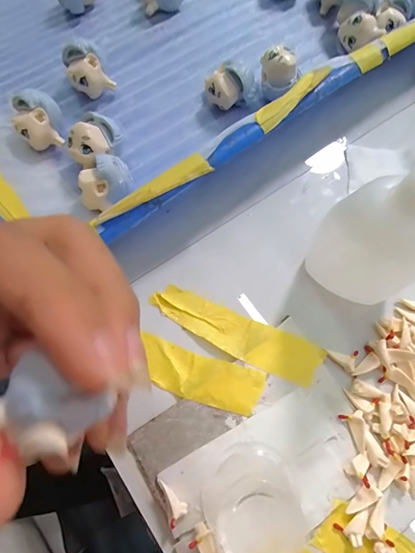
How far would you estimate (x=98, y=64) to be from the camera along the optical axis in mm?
189

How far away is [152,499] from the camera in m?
0.14

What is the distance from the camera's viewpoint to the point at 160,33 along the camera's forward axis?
216 millimetres

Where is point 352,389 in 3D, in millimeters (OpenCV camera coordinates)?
(66, 51, 145)

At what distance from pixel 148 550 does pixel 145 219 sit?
0.27 metres

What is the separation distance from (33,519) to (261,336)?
21.5 cm

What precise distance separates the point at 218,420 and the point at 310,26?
25.1cm

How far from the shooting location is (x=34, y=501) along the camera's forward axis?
0.23 meters

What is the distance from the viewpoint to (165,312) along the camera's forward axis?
163 mm

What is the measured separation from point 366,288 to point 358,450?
69mm

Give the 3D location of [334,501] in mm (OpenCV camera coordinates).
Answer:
(51, 91, 130)

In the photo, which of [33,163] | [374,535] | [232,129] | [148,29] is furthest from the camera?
[148,29]

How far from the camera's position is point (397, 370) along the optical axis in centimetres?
14.6

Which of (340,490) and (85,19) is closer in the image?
(340,490)

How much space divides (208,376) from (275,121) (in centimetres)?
12.6

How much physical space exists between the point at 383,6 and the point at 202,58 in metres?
0.12

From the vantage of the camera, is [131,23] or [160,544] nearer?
[160,544]

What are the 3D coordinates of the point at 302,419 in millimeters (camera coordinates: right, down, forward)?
(41, 62, 141)

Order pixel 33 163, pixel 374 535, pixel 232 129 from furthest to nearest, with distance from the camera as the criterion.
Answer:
pixel 33 163, pixel 232 129, pixel 374 535

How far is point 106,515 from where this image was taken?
0.860ft

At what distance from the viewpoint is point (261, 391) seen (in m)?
0.15

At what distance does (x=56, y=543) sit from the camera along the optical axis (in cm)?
23.7

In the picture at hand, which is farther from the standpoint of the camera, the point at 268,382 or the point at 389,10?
the point at 389,10
